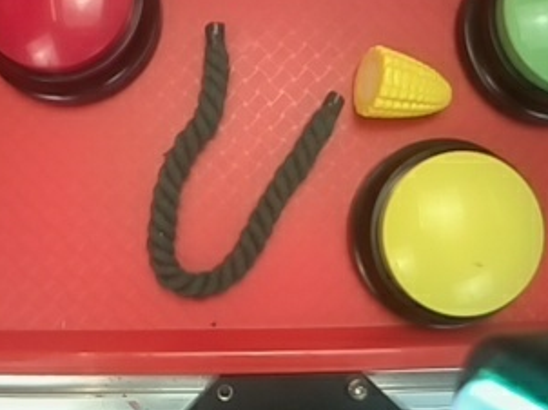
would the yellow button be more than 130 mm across no
